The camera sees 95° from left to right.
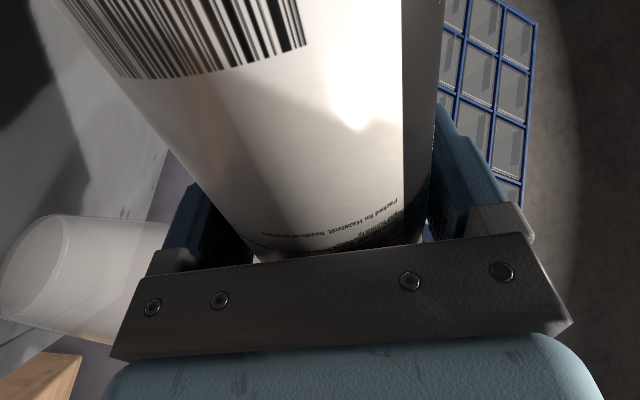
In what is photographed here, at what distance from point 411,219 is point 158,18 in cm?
7.8

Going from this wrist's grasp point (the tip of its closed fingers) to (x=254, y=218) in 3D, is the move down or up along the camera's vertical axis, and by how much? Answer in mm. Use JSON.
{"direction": "down", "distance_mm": 23}

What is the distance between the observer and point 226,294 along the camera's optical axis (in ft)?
0.225

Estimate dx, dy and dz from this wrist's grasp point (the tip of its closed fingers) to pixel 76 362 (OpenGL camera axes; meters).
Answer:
(-0.298, -0.215, -0.223)

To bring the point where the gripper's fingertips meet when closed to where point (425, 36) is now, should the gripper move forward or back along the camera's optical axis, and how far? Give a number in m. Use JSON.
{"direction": "back", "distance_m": 0.078}

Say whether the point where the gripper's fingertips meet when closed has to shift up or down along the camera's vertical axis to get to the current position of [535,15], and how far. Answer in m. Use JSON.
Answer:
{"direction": "up", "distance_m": 0.470}

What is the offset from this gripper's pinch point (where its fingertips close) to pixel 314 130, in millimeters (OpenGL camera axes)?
(-4, -6, 79)

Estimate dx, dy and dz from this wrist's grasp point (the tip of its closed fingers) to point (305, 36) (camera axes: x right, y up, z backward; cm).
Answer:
(-0.5, 0.4, 9.0)

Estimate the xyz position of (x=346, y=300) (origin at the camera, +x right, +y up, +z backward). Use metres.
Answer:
(0.006, -0.021, -0.061)

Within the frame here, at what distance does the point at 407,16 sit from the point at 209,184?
0.052 m

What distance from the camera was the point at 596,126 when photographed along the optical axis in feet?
2.673

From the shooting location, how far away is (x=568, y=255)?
717 millimetres

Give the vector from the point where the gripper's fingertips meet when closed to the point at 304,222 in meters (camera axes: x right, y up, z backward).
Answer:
(-0.007, -0.023, 0.059)

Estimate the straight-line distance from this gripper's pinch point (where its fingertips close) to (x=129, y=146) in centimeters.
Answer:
23.0

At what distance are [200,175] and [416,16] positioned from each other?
0.175ft

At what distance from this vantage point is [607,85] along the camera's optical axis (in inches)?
33.67

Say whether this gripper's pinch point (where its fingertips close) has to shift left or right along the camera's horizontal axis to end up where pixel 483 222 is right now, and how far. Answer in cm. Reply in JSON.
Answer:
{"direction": "right", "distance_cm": 3.7}

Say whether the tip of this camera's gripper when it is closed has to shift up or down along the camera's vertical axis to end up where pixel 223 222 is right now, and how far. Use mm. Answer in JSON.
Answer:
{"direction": "down", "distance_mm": 26}

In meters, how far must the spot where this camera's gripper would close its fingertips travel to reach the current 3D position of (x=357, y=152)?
0.073

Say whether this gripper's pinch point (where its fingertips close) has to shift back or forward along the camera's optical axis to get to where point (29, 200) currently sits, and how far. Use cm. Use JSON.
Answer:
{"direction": "forward", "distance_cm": 2.0}
